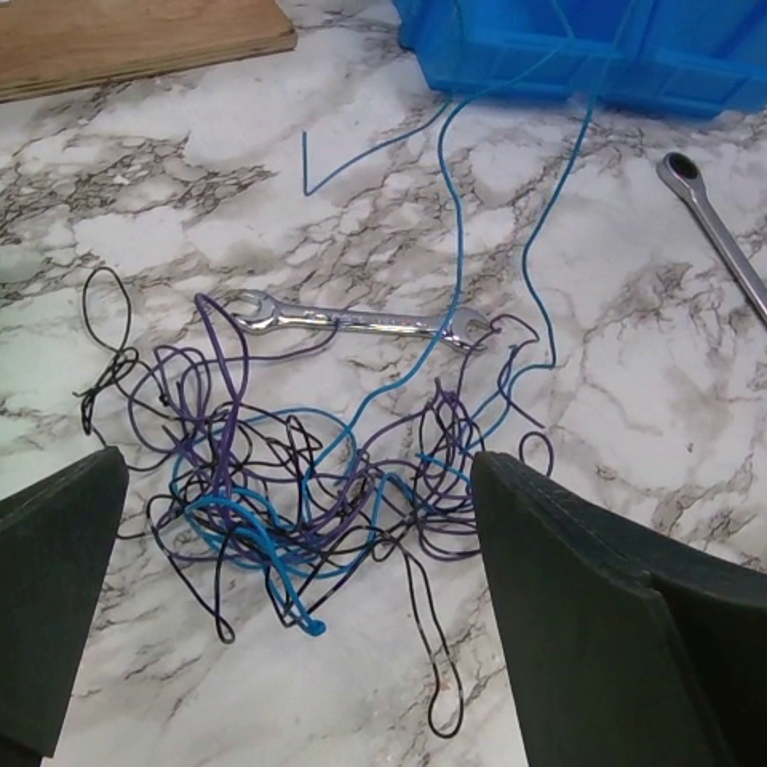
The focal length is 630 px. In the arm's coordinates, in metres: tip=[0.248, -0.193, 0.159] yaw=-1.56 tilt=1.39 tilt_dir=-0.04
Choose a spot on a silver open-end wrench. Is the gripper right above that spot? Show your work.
Silver open-end wrench: pixel (269, 315)
Going straight down, the gripper lands at: (228, 590)
Gap right in the picture ≈ 0.010 m
Gap up in the picture ≈ 0.140 m
Picture right, in the arm's axes = (cos(yaw), sin(yaw)) = (cos(-1.56), sin(-1.56)) = (0.011, -1.000)
Picture up, in the arm's axes = (-sin(yaw), cos(yaw)) = (1.000, 0.011)
Move = gap right · picture right + gap up · picture up = 0.010 · (0.011, -1.000) + 0.140 · (1.000, 0.011) = (0.140, -0.008) m
New position = tip + move = (0.248, -0.193) + (0.140, -0.008) = (0.388, -0.201) m
Length of the move = √(0.140² + (-0.008)²) = 0.140 m
Lined up (within 0.02 m)? 0.140 ≥ 0.02, so no
